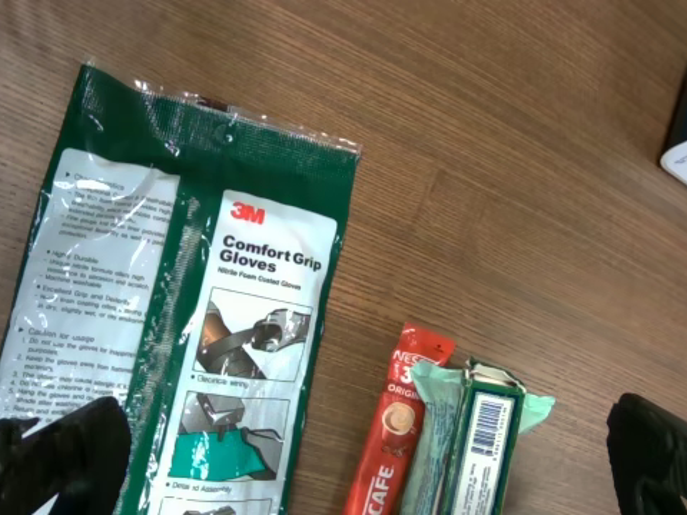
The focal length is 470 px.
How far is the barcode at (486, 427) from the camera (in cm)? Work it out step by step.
True span: about 2.2 cm
Edge pixels: (481, 453), (491, 403)
Apparent span = sqrt((491 - 481)^2 + (453 - 403)^2) = 51 px
Distance = focal length * true span / apparent span = 470 * 2.2 / 51 = 20.3 cm
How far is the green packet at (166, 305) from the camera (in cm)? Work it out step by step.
True span: about 13.3 cm
Edge pixels: (21, 267), (317, 345)
Apparent span = sqrt((317 - 21)^2 + (345 - 267)^2) = 306 px
Distance = focal length * true span / apparent span = 470 * 13.3 / 306 = 20.4 cm
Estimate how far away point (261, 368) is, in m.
0.22
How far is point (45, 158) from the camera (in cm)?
20.7
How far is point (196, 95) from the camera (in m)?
0.23
